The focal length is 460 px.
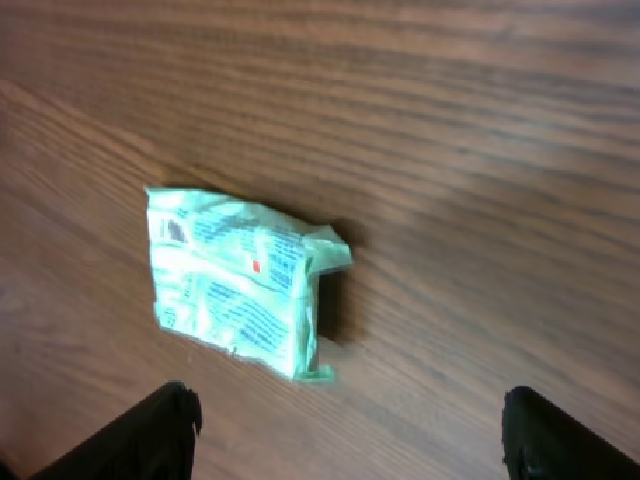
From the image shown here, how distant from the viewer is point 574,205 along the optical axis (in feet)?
0.508

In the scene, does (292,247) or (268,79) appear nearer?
(292,247)

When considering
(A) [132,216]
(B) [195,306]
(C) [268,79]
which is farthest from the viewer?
(A) [132,216]

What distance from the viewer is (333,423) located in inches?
9.35

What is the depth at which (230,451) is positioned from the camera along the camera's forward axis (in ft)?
0.934

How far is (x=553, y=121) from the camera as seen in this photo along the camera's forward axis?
0.152m

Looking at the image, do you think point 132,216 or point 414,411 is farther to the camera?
point 132,216

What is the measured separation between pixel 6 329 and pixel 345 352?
0.311 meters

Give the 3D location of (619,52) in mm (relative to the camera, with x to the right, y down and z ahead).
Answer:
(96, -60, 138)

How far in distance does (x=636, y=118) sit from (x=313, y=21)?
127 millimetres

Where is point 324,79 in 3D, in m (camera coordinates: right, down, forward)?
(0.002, -0.068, 0.192)

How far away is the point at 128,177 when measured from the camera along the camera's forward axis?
26.8cm

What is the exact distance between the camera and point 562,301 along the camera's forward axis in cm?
16.5

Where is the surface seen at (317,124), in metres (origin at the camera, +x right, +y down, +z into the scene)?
(0.000, -0.050, 0.199)

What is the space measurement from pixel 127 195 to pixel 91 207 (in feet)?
0.114

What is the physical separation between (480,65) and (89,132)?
0.224 meters

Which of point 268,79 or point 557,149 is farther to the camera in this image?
point 268,79

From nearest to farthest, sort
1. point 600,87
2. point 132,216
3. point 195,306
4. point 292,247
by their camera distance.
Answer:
point 600,87
point 292,247
point 195,306
point 132,216

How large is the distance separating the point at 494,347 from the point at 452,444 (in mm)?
55

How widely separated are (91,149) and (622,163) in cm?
27.1

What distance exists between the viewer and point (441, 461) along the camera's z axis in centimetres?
20.9

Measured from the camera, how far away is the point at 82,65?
264 millimetres

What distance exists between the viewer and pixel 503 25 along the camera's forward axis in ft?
0.502
